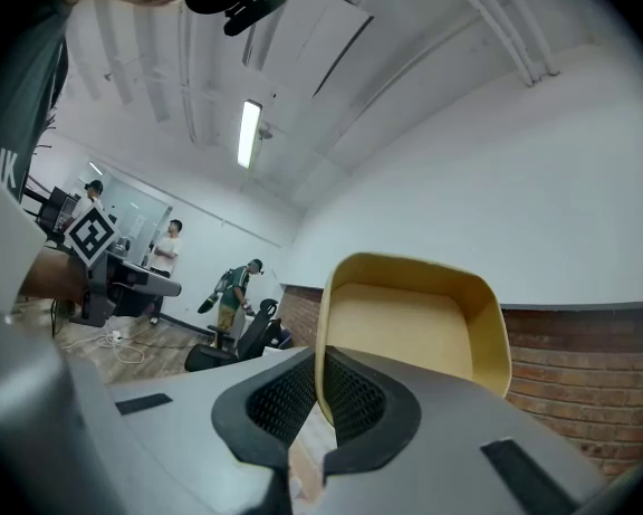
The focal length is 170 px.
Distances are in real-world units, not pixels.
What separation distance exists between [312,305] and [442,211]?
164.5 cm

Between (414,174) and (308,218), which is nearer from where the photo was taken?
(414,174)

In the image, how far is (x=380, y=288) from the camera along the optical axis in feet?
0.492

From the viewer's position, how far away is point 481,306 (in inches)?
5.13

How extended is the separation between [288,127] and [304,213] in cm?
193.0

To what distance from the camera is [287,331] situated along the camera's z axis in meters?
2.029

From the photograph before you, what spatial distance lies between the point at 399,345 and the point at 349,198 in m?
2.037

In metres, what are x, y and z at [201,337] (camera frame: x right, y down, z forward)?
(-2.060, 1.356, 2.391)

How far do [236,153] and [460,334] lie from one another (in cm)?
381.9

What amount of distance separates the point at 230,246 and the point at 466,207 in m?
3.334

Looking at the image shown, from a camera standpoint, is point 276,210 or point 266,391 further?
point 276,210

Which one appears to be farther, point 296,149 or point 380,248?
point 296,149

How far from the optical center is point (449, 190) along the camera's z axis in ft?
2.687

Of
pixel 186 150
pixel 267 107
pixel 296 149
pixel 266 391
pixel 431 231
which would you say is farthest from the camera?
pixel 186 150

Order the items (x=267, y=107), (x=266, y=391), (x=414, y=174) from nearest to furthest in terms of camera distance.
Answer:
(x=266, y=391)
(x=414, y=174)
(x=267, y=107)

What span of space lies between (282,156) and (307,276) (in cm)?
192.5

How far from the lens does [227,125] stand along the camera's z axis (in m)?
2.212

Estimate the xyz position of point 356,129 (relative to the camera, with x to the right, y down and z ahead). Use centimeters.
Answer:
(39.2, -148.1, 166.1)

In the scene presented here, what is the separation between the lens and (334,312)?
140 mm

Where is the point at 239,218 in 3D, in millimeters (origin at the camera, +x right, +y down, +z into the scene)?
(-1589, -760, 3077)

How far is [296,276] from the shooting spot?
8.118ft

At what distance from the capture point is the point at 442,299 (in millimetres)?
147

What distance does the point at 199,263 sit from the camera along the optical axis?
8.755 feet
